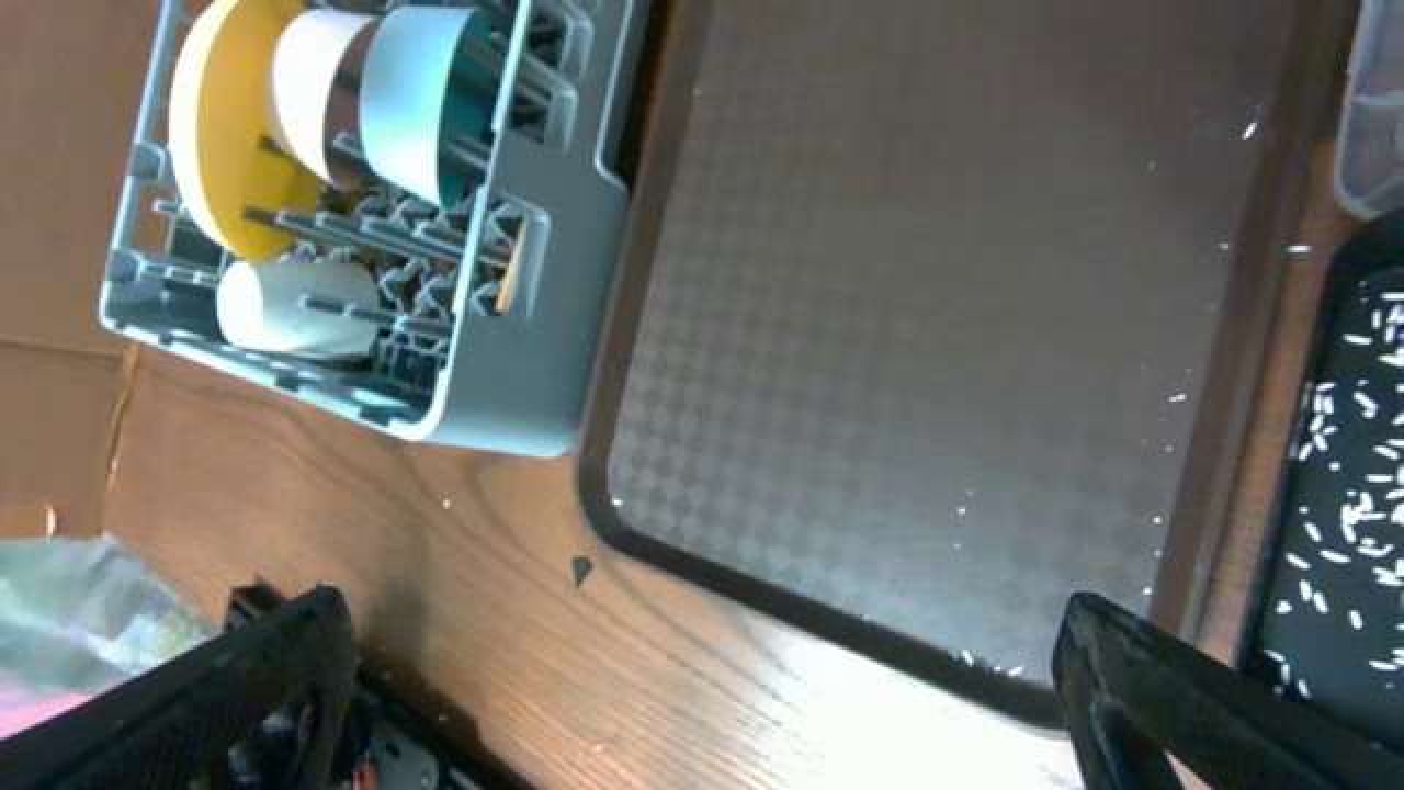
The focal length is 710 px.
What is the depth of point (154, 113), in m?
0.622
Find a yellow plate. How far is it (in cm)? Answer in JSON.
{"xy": [231, 176], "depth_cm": 45.2}
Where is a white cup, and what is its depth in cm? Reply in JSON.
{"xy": [266, 325], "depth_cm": 46.3}
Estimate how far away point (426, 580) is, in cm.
49.7
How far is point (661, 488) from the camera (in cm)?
39.6
